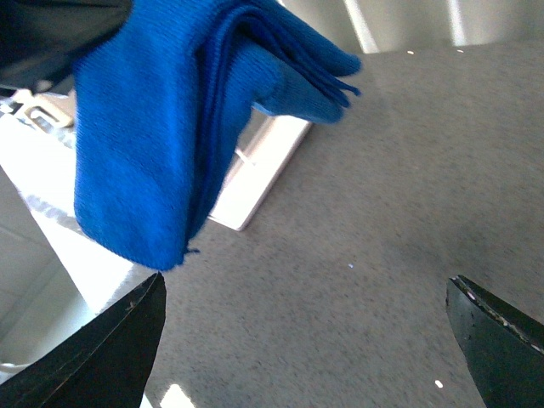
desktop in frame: yes
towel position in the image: (162, 128)
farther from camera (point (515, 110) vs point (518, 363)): point (515, 110)
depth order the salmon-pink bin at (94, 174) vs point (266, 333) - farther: can't see any salmon-pink bin
